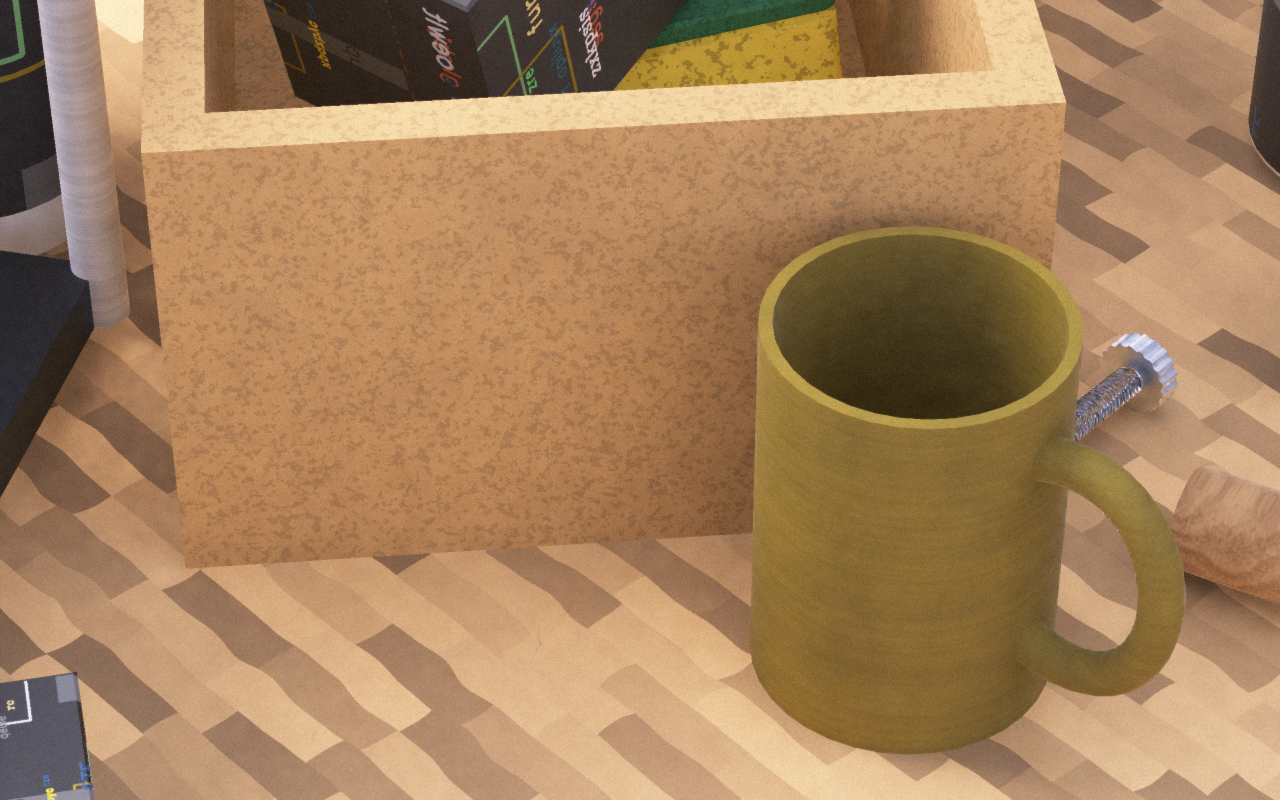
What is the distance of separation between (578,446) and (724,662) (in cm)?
6.0

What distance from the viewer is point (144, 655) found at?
0.839 meters

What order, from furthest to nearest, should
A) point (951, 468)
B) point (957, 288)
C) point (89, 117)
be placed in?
1. point (89, 117)
2. point (957, 288)
3. point (951, 468)

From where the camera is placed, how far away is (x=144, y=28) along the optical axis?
2.694 ft

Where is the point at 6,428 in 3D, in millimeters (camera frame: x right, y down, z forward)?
(-151, 7, 878)

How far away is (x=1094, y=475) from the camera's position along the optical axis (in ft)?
2.501

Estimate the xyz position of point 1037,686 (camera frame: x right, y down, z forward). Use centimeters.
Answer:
(8.9, 6.4, 82.4)

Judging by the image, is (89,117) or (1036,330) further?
(89,117)

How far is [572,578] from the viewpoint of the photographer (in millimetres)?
859

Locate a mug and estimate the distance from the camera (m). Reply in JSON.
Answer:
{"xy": [932, 512], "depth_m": 0.769}

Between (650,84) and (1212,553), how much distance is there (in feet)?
0.621

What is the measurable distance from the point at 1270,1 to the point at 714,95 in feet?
0.714

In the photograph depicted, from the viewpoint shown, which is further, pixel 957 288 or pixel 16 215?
pixel 16 215

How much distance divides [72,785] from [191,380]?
156mm

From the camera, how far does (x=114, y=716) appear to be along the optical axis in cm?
82.4

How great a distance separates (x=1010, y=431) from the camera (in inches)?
29.93

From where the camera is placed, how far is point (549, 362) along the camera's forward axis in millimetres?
832

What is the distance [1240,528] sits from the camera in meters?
0.838
